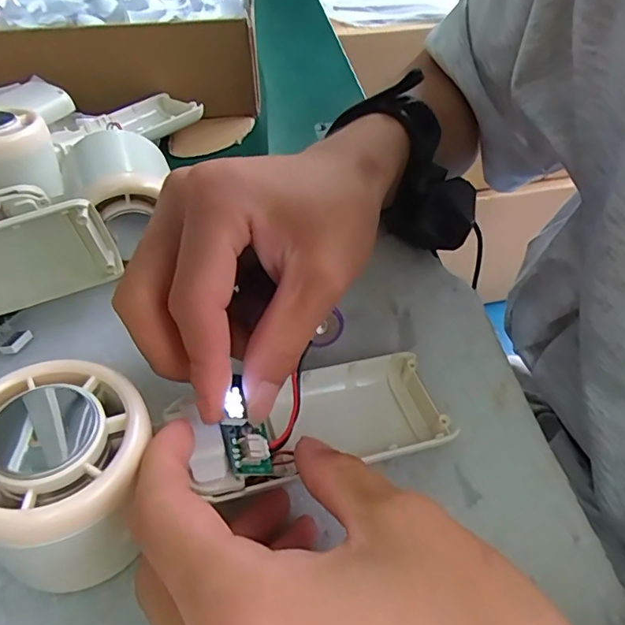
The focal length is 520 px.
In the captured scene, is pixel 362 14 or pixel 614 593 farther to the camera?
pixel 362 14

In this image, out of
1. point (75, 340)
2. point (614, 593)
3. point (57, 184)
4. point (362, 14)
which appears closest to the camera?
point (614, 593)

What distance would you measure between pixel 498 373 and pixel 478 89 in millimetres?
186

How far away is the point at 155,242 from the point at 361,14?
0.808m

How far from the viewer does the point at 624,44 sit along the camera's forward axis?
8.34 inches

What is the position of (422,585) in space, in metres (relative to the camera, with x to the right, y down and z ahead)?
(0.023, 0.058, 0.112)

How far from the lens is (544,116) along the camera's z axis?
0.261 metres

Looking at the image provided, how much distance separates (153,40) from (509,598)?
383mm

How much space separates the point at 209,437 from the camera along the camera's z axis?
0.577ft

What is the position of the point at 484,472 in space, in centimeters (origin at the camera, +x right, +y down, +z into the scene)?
(6.6, 6.1, 20.0)

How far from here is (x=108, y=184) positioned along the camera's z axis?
0.229 meters

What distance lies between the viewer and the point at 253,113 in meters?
0.405

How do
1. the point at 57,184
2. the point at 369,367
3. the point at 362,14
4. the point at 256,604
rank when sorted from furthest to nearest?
the point at 362,14
the point at 57,184
the point at 369,367
the point at 256,604

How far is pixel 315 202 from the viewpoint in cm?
18.3

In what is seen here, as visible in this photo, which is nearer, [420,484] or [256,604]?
[256,604]

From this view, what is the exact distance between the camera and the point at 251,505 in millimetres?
178

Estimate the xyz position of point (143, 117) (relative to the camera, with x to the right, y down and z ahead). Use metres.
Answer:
(-0.122, -0.140, 0.369)

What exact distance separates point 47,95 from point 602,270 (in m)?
0.349

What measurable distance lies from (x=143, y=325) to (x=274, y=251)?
0.050 m

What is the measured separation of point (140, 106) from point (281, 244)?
0.253 meters

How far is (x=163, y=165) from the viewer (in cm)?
29.3

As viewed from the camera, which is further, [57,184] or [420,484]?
[57,184]

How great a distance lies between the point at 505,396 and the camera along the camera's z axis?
8.73 inches
